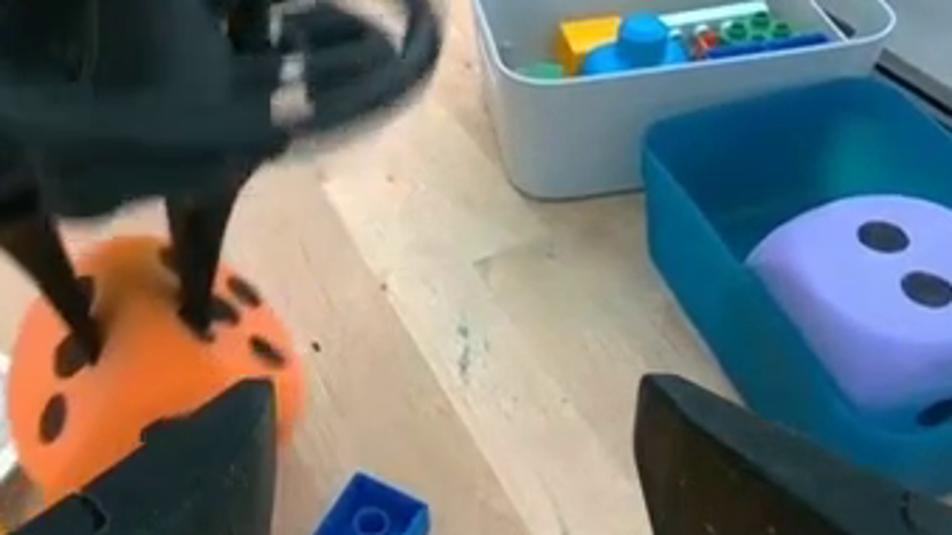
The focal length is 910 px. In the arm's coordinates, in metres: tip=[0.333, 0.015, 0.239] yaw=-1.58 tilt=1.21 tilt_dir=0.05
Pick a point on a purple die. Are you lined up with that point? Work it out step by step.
Purple die: pixel (902, 291)
Going straight down, the gripper lands: below the picture
Error right in the picture ≈ 0.154 m
Error up in the picture ≈ 0.155 m
Picture right, in the arm's axes = (cos(yaw), sin(yaw)) = (cos(-1.58), sin(-1.58)) = (-0.009, -1.000)
Picture up, in the arm's axes = (-sin(yaw), cos(yaw)) = (1.000, -0.009)
Move = error right · picture right + error up · picture up = 0.154 · (-0.009, -1.000) + 0.155 · (1.000, -0.009) = (0.154, -0.155) m
Goal = tip + move = (0.333, 0.015) + (0.154, -0.155) = (0.487, -0.140) m
Distance to move = √(0.154² + (-0.155)²) = 0.218 m
Lined up (within 0.02 m)? 0.218 ≥ 0.02, so no
